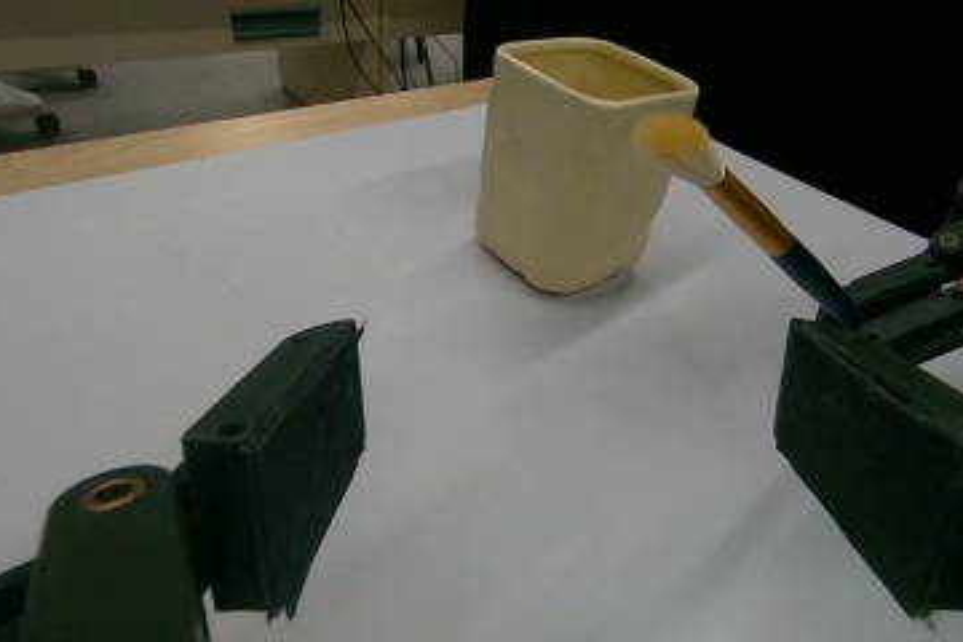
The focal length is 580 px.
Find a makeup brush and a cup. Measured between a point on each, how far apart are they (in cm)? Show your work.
Makeup brush: pixel (675, 140), depth ≈ 10.7 cm
Cup: pixel (571, 185), depth ≈ 26.2 cm
Offset across the image ≈ 2.7 cm
Depth offset = 26.2 - 10.7 = 15.5 cm
Distance = sqrt(offset across the image^2 + depth offset^2) = sqrt(2.7^2 + 15.5^2) = 15.7 cm
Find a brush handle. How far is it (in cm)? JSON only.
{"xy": [795, 260], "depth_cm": 14.1}
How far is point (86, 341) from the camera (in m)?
0.242
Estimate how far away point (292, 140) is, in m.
0.442
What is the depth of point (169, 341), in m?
0.249
